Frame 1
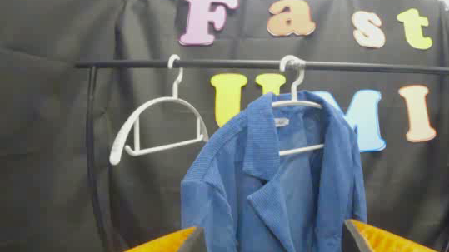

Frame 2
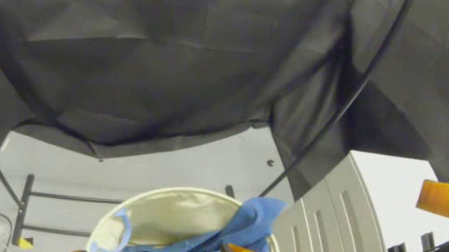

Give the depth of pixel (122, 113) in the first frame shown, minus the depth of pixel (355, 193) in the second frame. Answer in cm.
61.0
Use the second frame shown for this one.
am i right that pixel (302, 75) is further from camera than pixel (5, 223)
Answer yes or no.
Yes
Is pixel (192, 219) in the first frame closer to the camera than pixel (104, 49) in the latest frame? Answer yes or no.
Yes
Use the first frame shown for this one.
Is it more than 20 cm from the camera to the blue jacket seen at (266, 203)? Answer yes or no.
Yes
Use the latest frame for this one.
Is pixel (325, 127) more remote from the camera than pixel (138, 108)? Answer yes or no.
No
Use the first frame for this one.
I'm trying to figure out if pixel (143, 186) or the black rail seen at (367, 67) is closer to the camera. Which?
black rail seen at (367, 67)
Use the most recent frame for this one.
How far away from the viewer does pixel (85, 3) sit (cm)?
69.6
